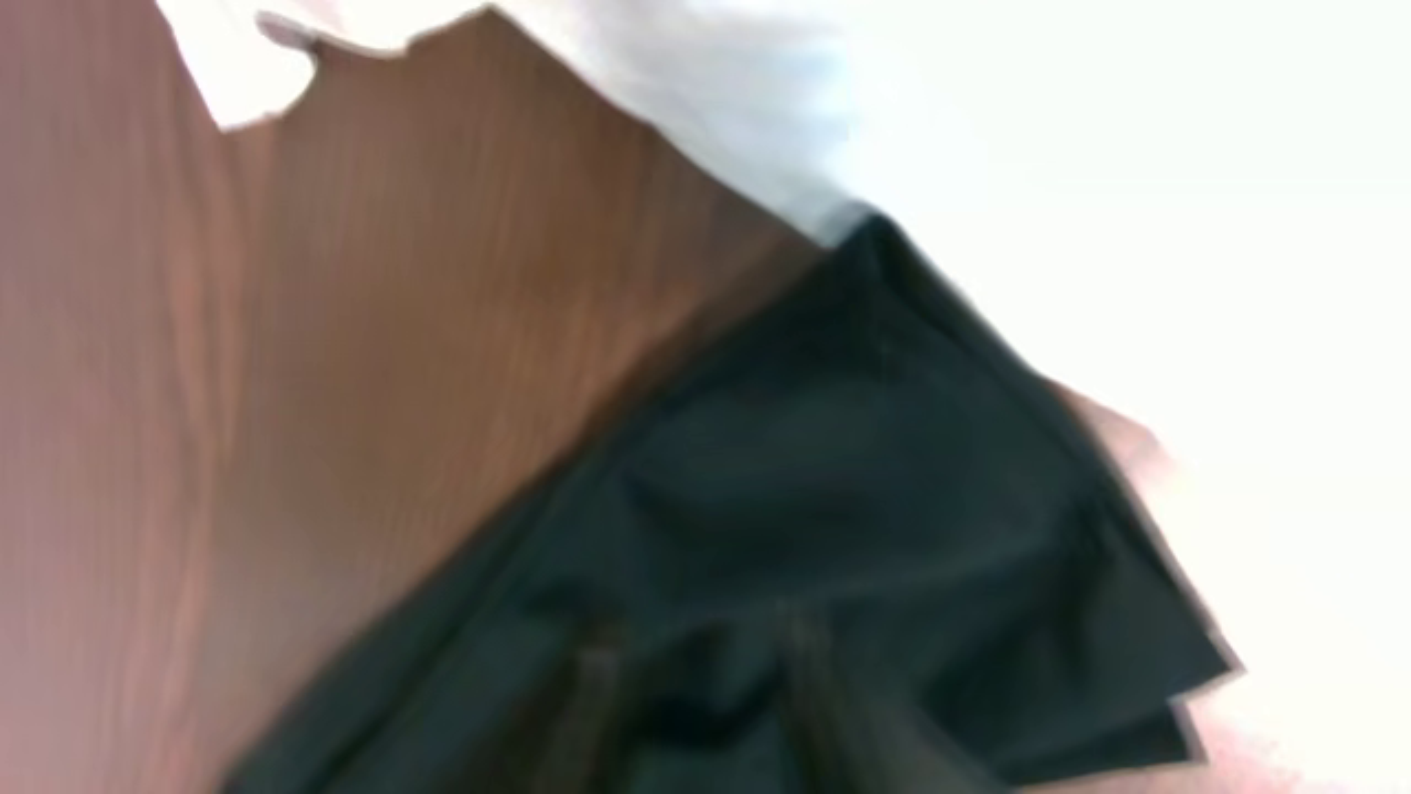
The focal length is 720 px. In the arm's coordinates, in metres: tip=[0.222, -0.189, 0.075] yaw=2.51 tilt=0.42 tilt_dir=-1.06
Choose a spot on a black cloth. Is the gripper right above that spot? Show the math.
Black cloth: at (838, 462)
Going straight down, the gripper lands at: (836, 452)
Error right in the picture ≈ 0.000 m
Error up in the picture ≈ -0.002 m
Picture right, in the arm's axes = (cos(yaw), sin(yaw)) = (cos(2.51), sin(2.51)) = (-0.807, 0.590)
Picture up, in the arm's axes = (-sin(yaw), cos(yaw)) = (-0.590, -0.807)
Move = error right × picture right + error up × picture up = 0.000 × (-0.807, 0.590) + (-0.002) × (-0.590, -0.807) = (0.001, 0.002) m
Goal = tip + move = (0.222, -0.189) + (0.001, 0.002) = (0.223, -0.187) m
Distance to move = √(0.001² + 0.002²) = 0.002 m
Lined up (within 0.02 m)? 0.002 < 0.02, so yes
